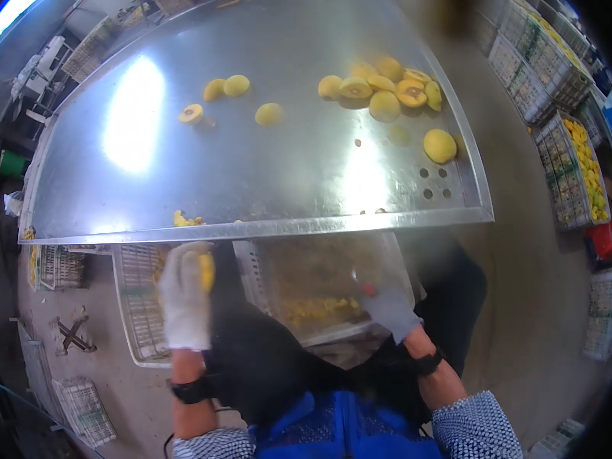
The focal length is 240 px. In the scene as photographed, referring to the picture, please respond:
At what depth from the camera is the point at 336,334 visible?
1.539ft

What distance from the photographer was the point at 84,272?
3.140 feet

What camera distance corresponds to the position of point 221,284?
1.583 feet

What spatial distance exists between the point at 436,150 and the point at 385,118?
0.120m

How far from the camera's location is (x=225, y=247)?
52.9 centimetres

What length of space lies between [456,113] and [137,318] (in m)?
1.065

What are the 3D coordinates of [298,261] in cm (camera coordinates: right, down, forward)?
(-2.3, 9.7, 72.0)

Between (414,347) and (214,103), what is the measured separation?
0.668 metres

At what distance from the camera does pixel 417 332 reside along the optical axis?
1.040 feet

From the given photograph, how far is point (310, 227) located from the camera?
1.117ft

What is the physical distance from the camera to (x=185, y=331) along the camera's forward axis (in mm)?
254

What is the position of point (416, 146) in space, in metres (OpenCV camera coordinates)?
(0.214, -0.158, 0.394)

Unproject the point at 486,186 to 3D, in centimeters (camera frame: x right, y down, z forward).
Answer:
(31.4, -7.1, 31.1)

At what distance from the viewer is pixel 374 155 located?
40.4cm

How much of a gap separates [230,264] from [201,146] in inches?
11.05

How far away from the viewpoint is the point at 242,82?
1.535 ft
